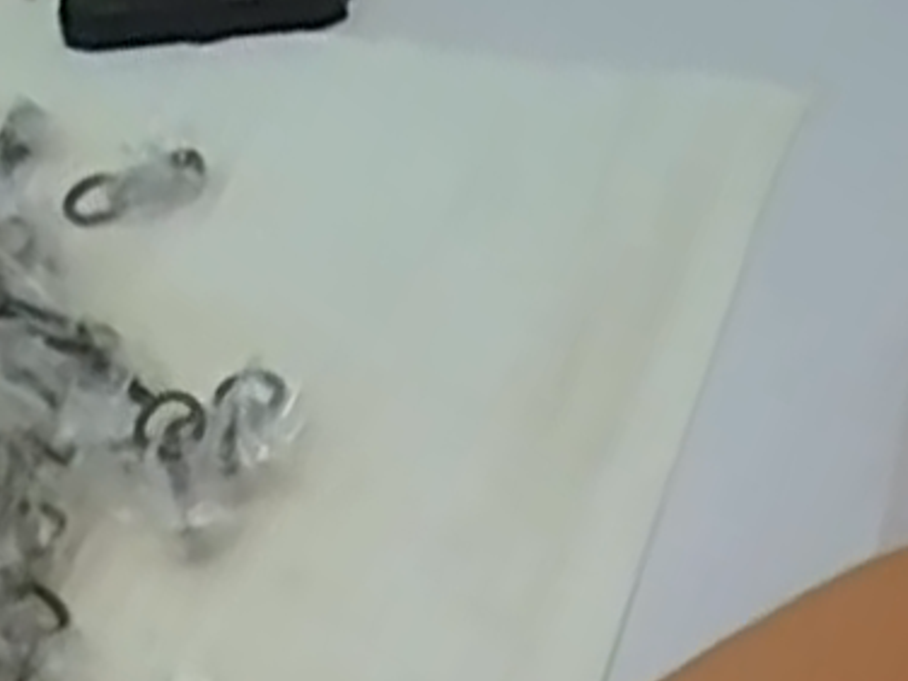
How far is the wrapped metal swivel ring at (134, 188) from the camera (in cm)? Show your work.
Edges: (64, 216), (206, 162)
Physical size: about 5.4 cm
Size in the image = sqrt((206 - 64)^2 + (216 - 162)^2) = 152 px
Focal length: about 1670 px
Depth = focal length * physical size / size in the image = 1670 * 5.4 / 152 = 59.3 cm
